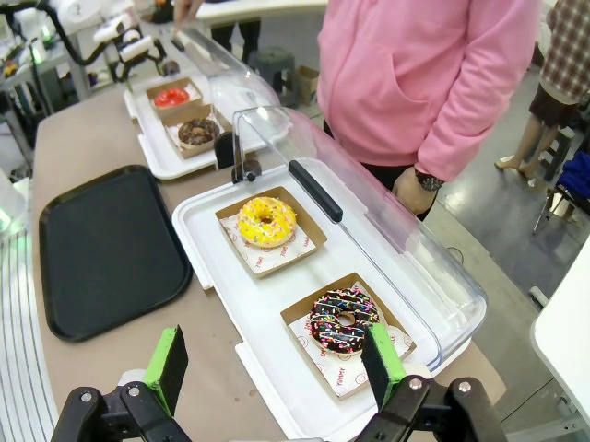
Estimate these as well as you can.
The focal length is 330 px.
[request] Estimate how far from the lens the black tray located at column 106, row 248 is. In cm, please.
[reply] 52.3 cm
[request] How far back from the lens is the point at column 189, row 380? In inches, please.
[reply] 15.6 in
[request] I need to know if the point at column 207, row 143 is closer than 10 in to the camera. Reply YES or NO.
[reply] NO
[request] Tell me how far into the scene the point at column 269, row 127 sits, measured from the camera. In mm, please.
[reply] 462 mm
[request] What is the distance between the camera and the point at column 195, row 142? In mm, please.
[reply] 675 mm
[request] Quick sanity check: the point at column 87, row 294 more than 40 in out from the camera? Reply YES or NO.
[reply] NO
